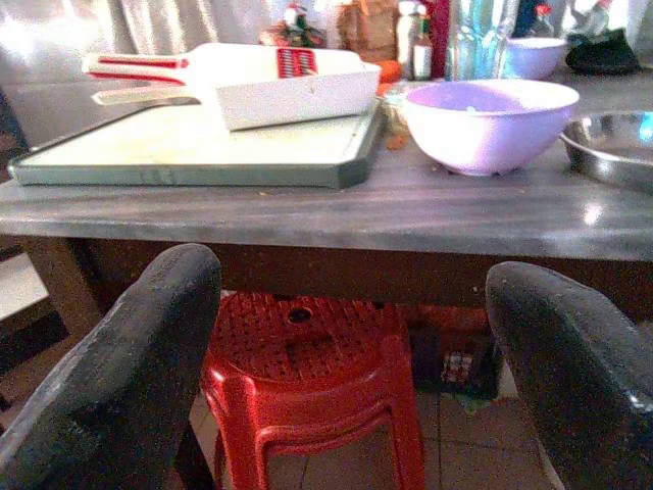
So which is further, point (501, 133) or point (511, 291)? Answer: Seen from the camera, of point (501, 133) and point (511, 291) the further one is point (501, 133).
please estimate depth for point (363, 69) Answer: The scene depth at point (363, 69) is 469 millimeters.
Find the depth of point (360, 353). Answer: Looking through the camera, point (360, 353) is about 566 millimeters away.
